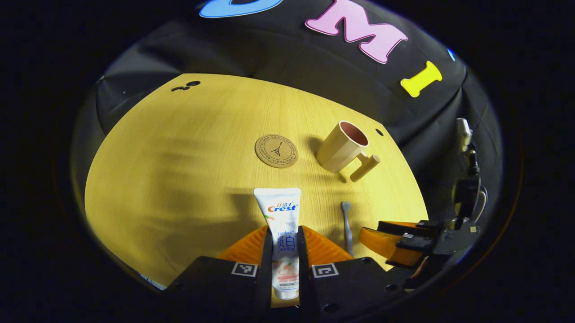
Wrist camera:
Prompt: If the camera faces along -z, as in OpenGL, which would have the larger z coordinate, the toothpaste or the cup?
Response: the toothpaste

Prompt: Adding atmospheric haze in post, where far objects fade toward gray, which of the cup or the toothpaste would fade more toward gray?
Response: the cup

